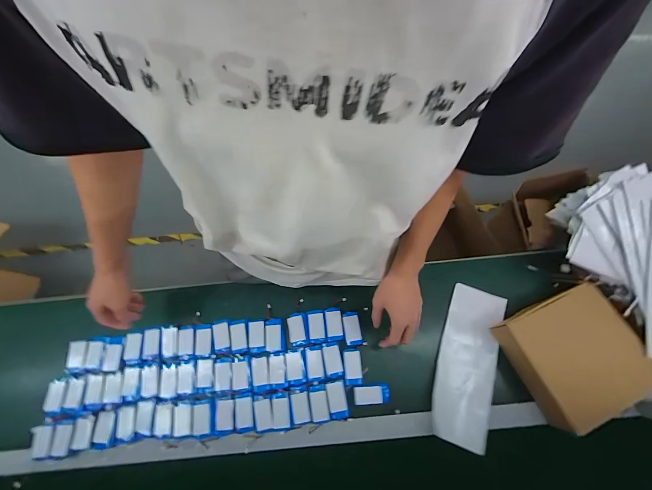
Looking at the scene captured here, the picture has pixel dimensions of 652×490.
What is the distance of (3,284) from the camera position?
47.09 inches

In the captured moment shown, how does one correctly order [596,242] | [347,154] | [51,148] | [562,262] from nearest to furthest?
[347,154] < [51,148] < [596,242] < [562,262]

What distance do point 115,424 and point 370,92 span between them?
0.73m

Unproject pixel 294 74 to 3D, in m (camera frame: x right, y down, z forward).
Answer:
(-0.019, -0.106, 0.187)

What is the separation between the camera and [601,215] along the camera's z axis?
591mm

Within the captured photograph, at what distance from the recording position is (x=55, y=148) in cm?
29.2

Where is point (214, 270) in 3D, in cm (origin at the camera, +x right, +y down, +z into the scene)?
(-49.5, 11.4, 133.5)

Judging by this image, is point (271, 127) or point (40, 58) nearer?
point (271, 127)

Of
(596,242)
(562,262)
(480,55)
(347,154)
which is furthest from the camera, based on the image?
(562,262)

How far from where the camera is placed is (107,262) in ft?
1.61

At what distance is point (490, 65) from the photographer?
0.20 m

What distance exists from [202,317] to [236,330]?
0.273 ft

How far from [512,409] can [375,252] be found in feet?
2.01

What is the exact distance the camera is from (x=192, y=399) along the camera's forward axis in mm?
591

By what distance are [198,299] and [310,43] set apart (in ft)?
2.06

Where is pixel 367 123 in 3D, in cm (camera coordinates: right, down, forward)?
(3.1, -8.9, 22.2)

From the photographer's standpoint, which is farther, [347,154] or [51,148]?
[51,148]

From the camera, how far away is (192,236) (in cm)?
146.2

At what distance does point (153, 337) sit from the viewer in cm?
63.3

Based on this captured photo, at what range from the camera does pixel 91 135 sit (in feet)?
0.97

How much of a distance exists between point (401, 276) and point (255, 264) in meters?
0.25

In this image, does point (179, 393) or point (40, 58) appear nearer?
point (40, 58)

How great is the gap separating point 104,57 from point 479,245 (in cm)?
104.2
